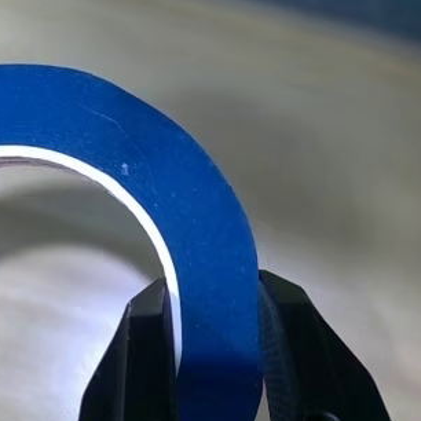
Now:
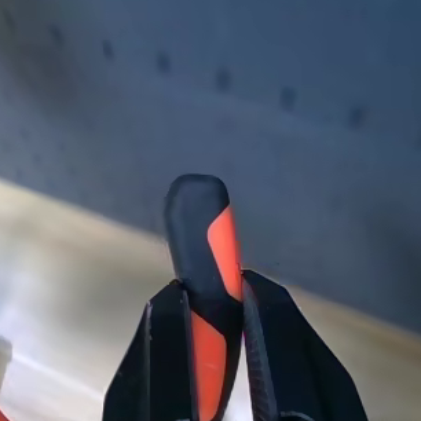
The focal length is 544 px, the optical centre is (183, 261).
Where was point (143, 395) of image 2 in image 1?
on the gripper
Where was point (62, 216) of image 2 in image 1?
out of view
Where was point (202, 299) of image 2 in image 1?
moved
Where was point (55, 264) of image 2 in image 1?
out of view
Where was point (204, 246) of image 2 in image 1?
moved
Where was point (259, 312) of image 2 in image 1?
on the gripper
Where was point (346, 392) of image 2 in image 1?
on the gripper
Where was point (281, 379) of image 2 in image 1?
on the gripper
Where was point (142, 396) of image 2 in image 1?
on the gripper
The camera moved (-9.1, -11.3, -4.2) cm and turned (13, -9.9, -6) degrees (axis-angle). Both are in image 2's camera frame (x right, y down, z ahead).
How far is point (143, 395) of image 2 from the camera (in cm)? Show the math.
In image 1: it moves with the camera, so can't triangulate
Depth by eye ≈ 9.2 cm
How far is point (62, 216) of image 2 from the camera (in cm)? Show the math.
In image 1: out of view, so can't triangulate
Depth by eye ≈ 32.2 cm
